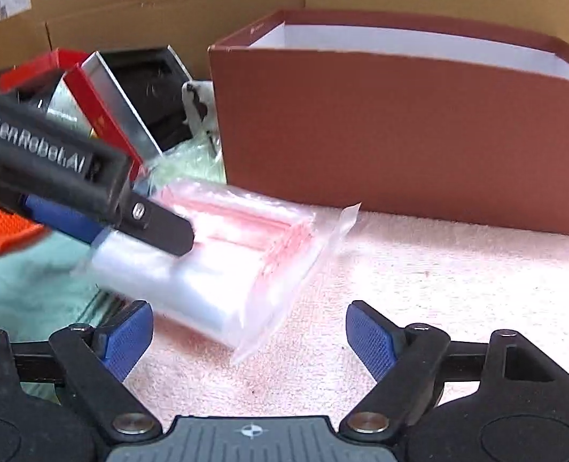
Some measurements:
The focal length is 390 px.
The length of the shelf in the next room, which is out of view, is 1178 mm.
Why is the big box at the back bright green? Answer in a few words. It isn't green; it's reddish-brown.
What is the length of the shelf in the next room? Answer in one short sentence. The shelf is 1178 mm long.
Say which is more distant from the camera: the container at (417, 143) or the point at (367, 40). the point at (367, 40)
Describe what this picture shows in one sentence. A gripper with two blue-padded fingers is near a clear plastic packet with pink and white colouring, with a large reddish-brown box and assorted clutter behind it.
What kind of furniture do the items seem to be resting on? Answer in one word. Table
